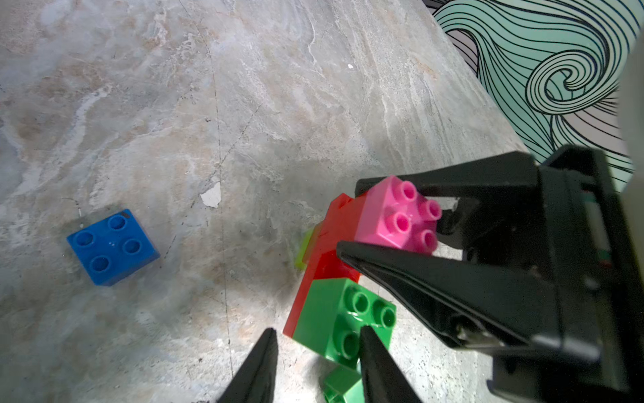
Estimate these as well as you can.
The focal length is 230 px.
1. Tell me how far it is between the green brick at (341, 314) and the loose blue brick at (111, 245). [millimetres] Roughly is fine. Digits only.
141
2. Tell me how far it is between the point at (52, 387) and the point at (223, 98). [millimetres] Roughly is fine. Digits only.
217
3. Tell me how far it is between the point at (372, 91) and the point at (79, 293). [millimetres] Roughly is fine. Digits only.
341
